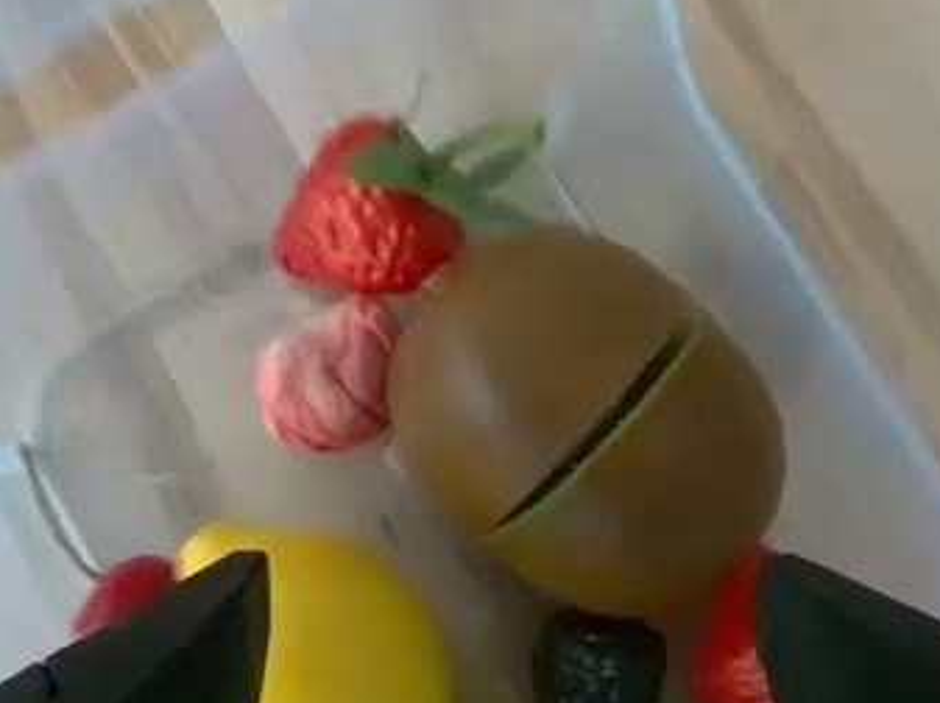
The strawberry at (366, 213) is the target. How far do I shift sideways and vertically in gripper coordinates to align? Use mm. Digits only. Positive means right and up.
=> (-24, 41)
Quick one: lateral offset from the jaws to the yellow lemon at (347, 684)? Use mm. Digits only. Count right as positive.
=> -26
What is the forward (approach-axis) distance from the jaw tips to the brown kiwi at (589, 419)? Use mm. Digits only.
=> 21
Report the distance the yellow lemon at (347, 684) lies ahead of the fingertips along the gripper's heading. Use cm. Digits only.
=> 1.9
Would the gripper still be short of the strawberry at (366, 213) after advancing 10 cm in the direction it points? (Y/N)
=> N.
